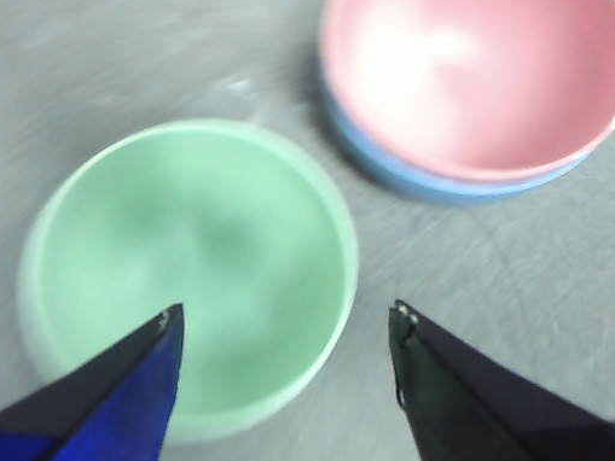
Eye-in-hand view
What's the camera depth reading for pixel [98, 246] in centimetres? Digits only.

29

What's the distance from my viewpoint to pixel [428, 124] in centimetres? Digits only.

36

which is nearer, pixel [575, 450] or pixel [220, 407]

pixel [575, 450]

Roughly how far is pixel [486, 437] from pixel [430, 363] in the actual scene in centimetres? Digits only.

2

Please give distance of pixel [428, 124] from pixel [98, 246]. (Unit: centimetres) Digits only.

22

Going by depth from the camera, is pixel [486, 437] the nearer one relative to pixel [346, 279]? Reply YES or NO.

YES.

Camera-to-pixel [430, 363] range in centimetres? Digits only.

11

